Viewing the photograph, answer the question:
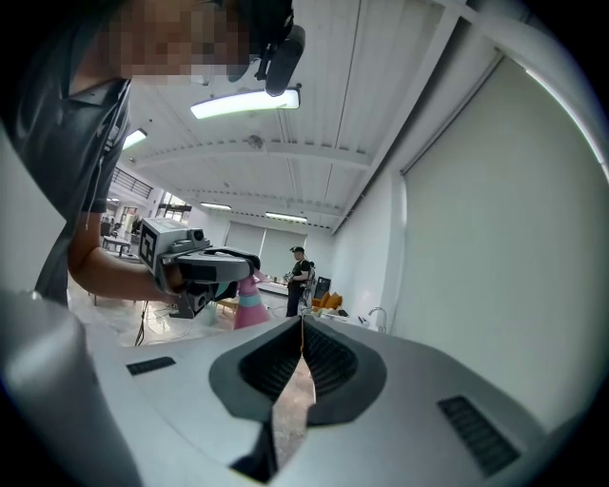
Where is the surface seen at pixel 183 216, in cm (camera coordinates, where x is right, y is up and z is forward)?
(-510.8, 114.2, 486.5)

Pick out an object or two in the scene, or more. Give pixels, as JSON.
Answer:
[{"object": "pink bottle", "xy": [249, 305]}]

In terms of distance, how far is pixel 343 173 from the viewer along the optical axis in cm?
225.5

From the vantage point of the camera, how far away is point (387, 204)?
150.4 cm

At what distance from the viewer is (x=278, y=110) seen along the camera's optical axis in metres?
1.301

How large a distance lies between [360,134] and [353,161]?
1.163 ft

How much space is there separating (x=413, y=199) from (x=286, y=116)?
1713mm

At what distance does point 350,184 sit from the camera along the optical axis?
2.490 m

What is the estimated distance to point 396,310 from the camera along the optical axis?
120.7 centimetres

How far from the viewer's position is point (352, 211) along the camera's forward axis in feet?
10.655

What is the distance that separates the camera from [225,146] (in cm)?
181.9

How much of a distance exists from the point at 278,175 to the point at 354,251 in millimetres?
2041

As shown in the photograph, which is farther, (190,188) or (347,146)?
(190,188)

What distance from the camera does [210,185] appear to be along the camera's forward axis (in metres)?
3.349

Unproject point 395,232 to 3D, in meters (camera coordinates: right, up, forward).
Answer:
(0.922, 0.117, 1.353)

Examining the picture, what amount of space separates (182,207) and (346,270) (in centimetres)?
642.3

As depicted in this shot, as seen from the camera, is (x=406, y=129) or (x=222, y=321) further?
(x=222, y=321)

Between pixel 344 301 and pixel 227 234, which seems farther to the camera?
pixel 227 234
